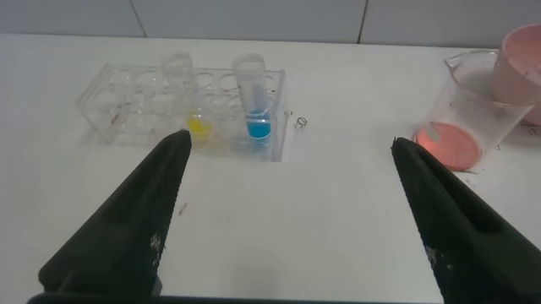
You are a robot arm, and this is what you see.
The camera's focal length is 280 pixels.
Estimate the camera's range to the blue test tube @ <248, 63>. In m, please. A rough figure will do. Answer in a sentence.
The camera is separated from the blue test tube @ <248, 63> by 0.26 meters.
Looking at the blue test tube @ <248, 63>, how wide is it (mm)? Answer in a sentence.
The breadth of the blue test tube @ <248, 63> is about 28 millimeters.
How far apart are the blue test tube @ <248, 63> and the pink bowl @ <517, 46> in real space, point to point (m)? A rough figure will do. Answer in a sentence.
A string stretched from the blue test tube @ <248, 63> to the pink bowl @ <517, 46> would measure 0.36 meters.
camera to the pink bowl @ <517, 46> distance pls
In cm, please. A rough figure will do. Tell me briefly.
The depth of the pink bowl @ <517, 46> is 35 centimeters.
